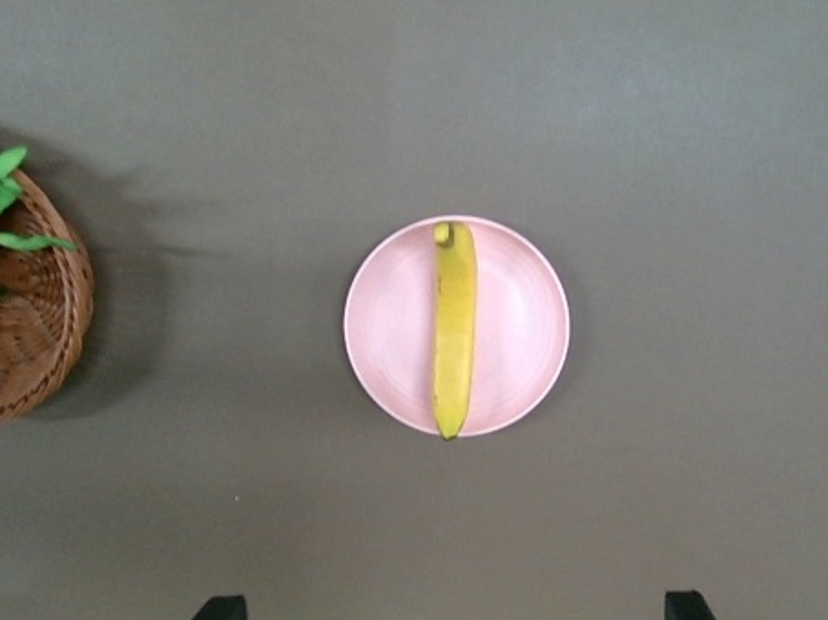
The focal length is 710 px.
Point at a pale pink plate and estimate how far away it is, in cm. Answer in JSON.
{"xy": [522, 309], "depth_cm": 63.2}
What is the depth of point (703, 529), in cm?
69.3
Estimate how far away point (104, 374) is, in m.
0.647
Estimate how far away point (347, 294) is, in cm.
63.3
